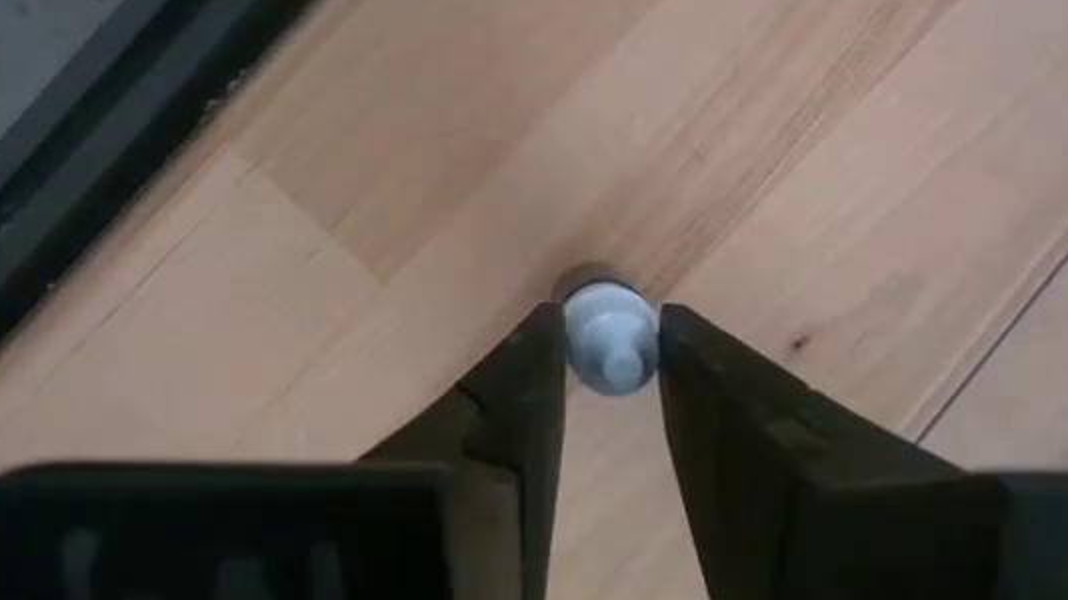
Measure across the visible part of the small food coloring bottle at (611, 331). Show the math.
Physical size ≈ 2.0 cm
Endpoints: (611, 283), (611, 395)
Size in the image = 395 - 283 = 112 px
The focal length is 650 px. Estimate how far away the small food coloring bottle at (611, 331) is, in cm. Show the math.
Depth = focal length · physical size / size in the image = 650 · 2.0 / 112 = 11.6 cm
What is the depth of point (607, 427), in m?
0.140
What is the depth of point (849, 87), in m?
0.134
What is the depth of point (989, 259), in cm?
13.9
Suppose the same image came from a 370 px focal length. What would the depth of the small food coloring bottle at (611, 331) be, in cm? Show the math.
Depth = focal length · physical size / size in the image = 370 · 2.0 / 112 = 6.6 cm
